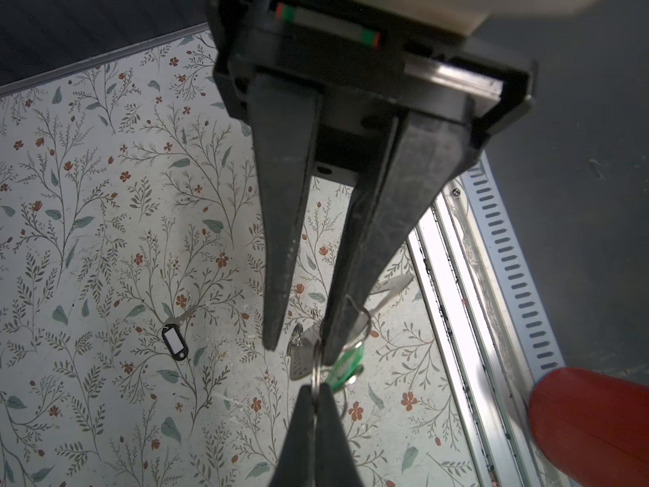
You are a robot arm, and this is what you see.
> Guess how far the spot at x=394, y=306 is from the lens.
about 0.353 metres
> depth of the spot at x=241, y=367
about 0.349 metres
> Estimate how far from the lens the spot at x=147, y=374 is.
about 0.354 metres
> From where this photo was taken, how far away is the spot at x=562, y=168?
about 0.370 metres
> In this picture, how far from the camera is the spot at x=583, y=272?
about 0.345 metres
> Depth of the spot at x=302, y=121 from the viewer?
about 0.077 metres
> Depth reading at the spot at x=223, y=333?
about 0.359 metres
